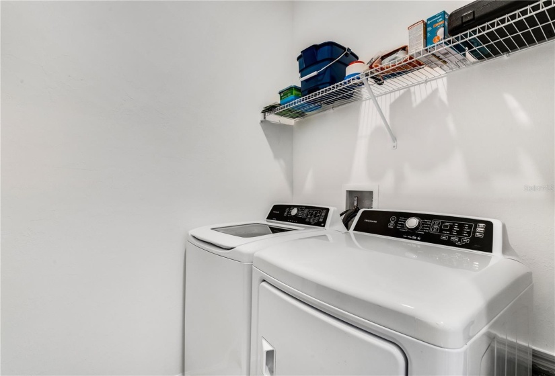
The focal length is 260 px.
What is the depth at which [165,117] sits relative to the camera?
1.38m

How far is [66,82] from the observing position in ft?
3.70

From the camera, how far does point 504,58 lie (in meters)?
1.03

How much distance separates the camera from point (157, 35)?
4.49 feet

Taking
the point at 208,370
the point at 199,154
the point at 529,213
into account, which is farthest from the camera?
the point at 199,154

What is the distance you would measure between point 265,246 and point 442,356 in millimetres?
636

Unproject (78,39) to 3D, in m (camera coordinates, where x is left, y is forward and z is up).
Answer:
(0.88, 1.16, 0.66)

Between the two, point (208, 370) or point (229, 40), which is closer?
point (208, 370)

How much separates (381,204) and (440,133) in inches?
17.7

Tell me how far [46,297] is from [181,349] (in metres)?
0.71

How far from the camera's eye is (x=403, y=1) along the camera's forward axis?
4.45 ft

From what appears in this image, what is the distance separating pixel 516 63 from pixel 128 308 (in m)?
1.99

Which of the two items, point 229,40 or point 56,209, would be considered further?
point 229,40

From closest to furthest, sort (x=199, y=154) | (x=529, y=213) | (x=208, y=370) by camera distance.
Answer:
1. (x=529, y=213)
2. (x=208, y=370)
3. (x=199, y=154)

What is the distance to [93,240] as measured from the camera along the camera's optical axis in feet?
3.91

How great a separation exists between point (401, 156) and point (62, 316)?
174 centimetres

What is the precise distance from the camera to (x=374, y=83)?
1.29 meters

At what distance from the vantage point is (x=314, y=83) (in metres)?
1.46

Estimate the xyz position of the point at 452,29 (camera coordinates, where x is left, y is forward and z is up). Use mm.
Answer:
(-603, 901, 548)

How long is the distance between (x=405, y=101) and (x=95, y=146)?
4.97 ft

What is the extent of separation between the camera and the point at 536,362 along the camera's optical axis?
922 millimetres

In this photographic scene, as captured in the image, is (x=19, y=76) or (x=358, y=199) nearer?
(x=19, y=76)

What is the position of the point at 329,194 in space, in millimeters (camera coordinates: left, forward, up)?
(-338, 1709, -42)
